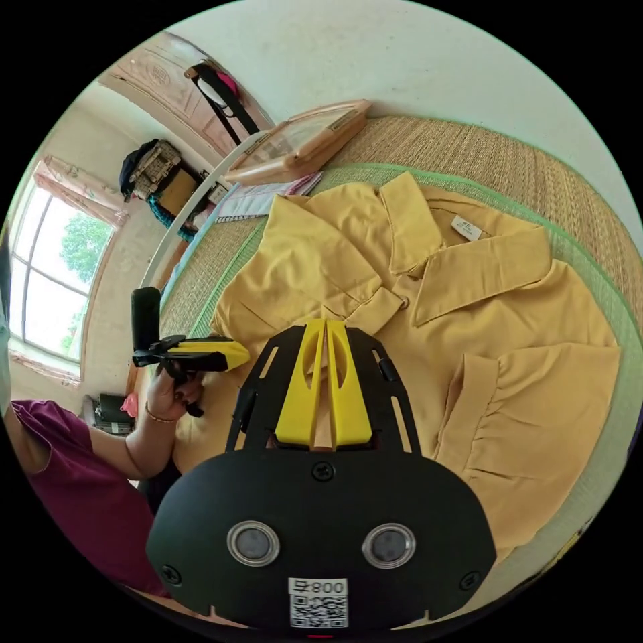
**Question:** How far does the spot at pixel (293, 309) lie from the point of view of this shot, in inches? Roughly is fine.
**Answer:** 11 in.

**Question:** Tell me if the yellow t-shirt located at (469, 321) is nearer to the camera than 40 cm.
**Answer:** Yes.

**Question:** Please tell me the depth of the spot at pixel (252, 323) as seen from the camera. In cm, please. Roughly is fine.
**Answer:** 31 cm.

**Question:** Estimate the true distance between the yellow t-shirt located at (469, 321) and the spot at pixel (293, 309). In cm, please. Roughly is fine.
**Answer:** 24 cm.

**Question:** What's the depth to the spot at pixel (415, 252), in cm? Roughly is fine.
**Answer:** 19 cm.

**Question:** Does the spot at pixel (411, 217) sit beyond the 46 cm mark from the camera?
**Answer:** No.

